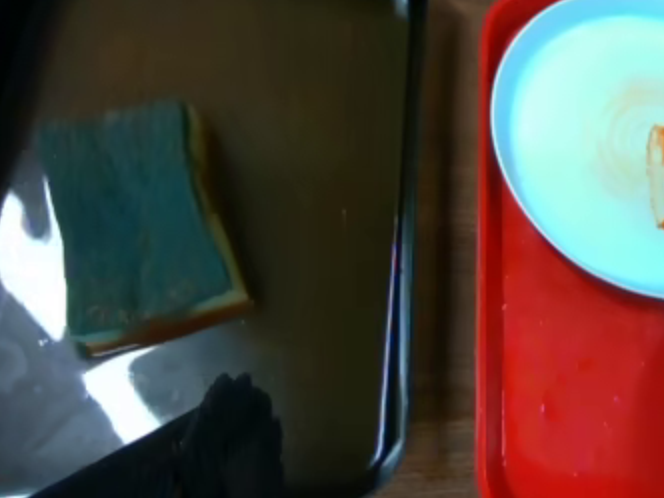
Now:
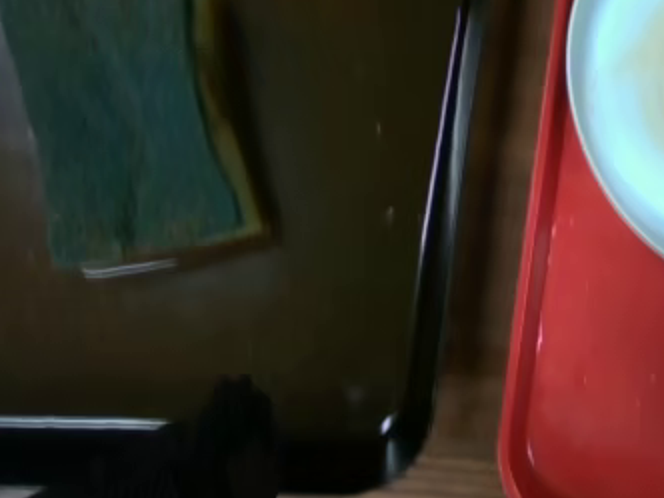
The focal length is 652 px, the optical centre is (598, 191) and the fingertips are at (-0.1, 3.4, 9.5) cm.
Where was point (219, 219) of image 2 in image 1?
[211, 283]
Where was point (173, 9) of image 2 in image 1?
[173, 125]
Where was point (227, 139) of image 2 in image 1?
[217, 226]
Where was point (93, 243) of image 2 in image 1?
[102, 313]
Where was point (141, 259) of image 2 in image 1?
[142, 326]
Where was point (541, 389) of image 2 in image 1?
[511, 422]
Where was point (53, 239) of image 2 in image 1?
[69, 312]
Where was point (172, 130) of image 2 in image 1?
[172, 216]
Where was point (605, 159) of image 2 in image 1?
[539, 213]
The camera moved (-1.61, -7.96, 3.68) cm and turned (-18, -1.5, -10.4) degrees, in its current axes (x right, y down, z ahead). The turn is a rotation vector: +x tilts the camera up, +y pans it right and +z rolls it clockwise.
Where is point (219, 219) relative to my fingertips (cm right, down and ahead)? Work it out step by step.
Match in image 1: (211, 283)
Lens distortion: small
With the camera's turn undone = (211, 283) rotated by (18, 1.5, 10.4) degrees = (234, 7)
Disparity in y = 7 - 219 = -212 px
Pixels from centre = 7 - 191 = -184 px
Depth = (focal length × move down - pixels from centre × move ahead) / disparity = (652 × (-7.96) - (-184) × 3.68) / (-212) = (-5189.92 - (-677.12)) / (-212) = -4512.8 / (-212) = 21.3 cm
Right of the camera = (x - centre x) × depth / focal length = (219 - 598) × 21.3 / 652 = -12.4 cm
Down from the camera = (y - centre y) × depth / focal length = (219 - 191) × 21.3 / 652 = 0.9 cm
Offset = (right, down, depth) - fingertips = (-12.4, 0.9, 21.3) - (-0.1, 3.4, 9.5) = (-12.3, -2.5, 11.8) cm
Between the fingers? no
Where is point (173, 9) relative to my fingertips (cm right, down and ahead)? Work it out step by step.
Match in image 1: (173, 125)
Lens distortion: small
With the camera's turn undone = (173, 125) rotated by (18, 1.5, 10.4) degrees = (193, -177)
Disparity in y = -177 - 9 = -186 px
Pixels from centre = -177 - 191 = -368 px
Depth = (focal length × move down - pixels from centre × move ahead) / disparity = (652 × (-7.96) - (-368) × 3.68) / (-186) = (-5189.92 - (-1354.24)) / (-186) = -3835.68 / (-186) = 20.6 cm
Right of the camera ≈ -13.6 cm
Down from the camera ≈ -5.9 cm
Offset = (right, down, depth) - fingertips = (-13.6, -5.9, 20.6) - (-0.1, 3.4, 9.5) = (-13.5, -9.3, 11.1) cm
Between the fingers? no
